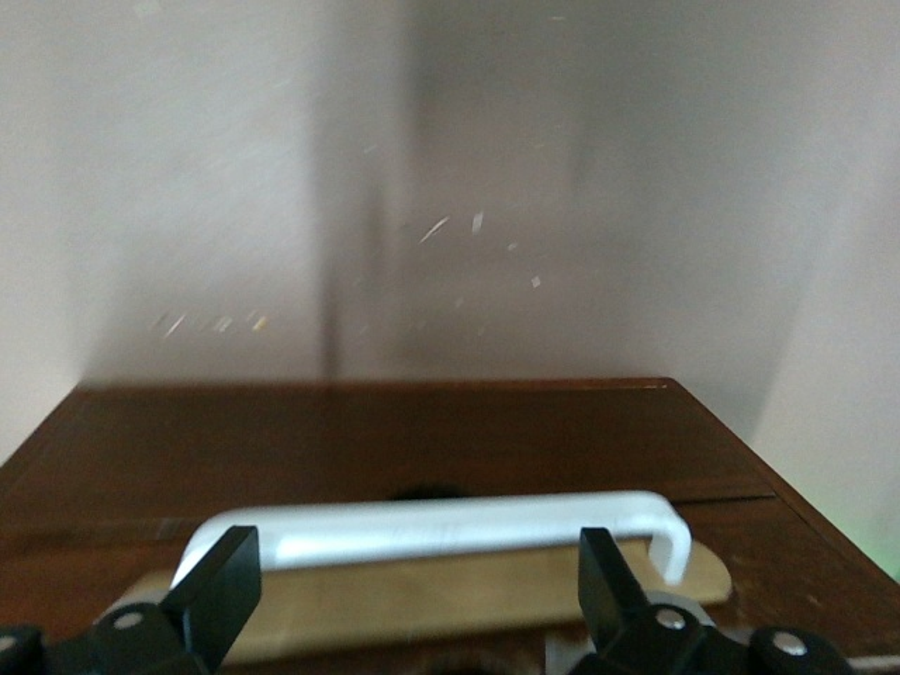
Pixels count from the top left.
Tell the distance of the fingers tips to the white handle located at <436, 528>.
roughly 0.8 cm
